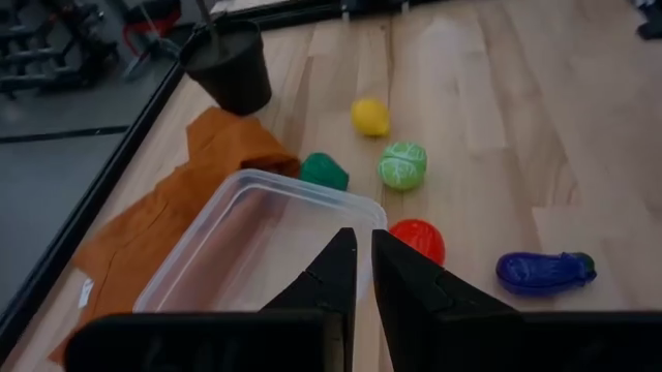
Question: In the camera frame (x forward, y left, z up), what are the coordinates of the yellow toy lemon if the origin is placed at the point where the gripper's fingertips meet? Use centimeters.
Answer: 28.6, -3.2, 11.4

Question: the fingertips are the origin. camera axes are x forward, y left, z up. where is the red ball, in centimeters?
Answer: 17.5, -5.9, -1.7

